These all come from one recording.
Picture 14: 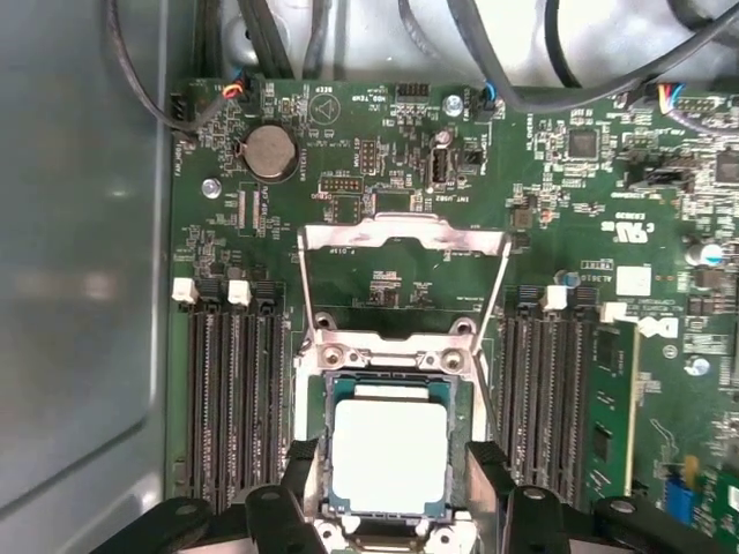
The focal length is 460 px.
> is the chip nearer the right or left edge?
Right.
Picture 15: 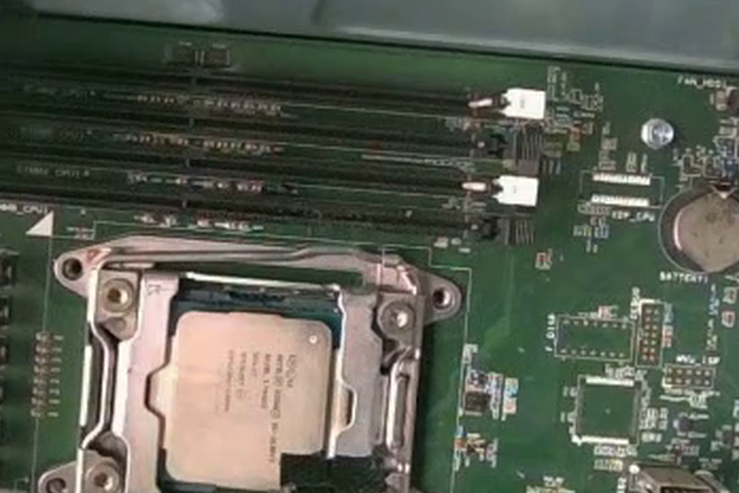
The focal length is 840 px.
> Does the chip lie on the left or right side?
Left.
